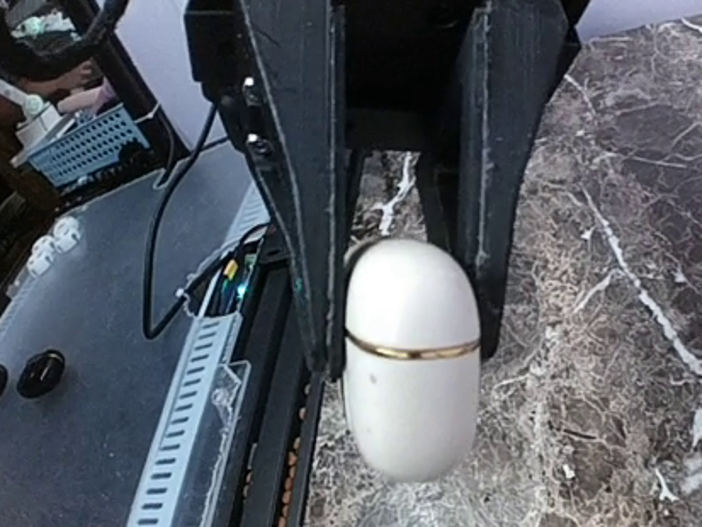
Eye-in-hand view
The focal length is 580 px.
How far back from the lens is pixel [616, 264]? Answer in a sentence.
The camera sees pixel [616, 264] at a depth of 31.9cm.
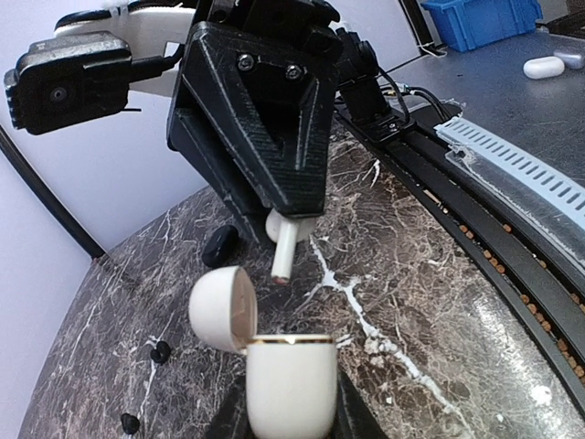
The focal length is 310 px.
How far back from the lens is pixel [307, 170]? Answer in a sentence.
The camera sees pixel [307, 170] at a depth of 10.4cm.
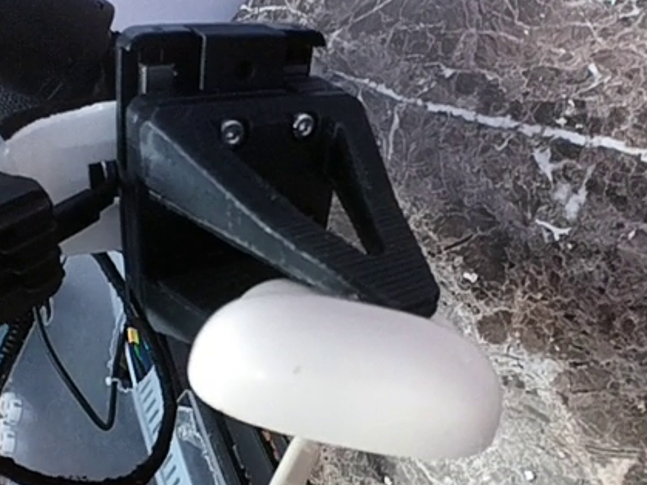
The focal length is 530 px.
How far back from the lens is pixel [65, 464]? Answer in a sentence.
The camera sees pixel [65, 464] at a depth of 47.5cm.
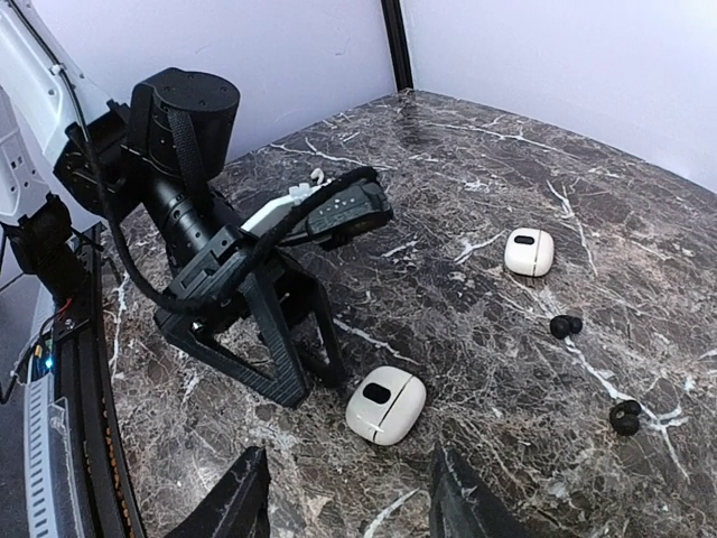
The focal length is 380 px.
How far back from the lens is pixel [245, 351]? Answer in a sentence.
The camera sees pixel [245, 351] at a depth of 32.1cm.
